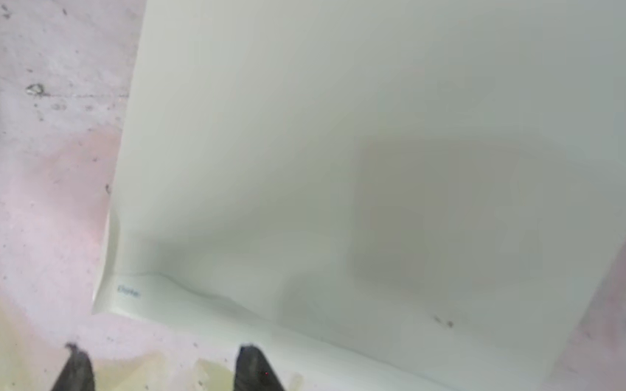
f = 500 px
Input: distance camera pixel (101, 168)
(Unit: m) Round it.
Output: 0.11 m.
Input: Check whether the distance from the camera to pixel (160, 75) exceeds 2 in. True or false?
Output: True.
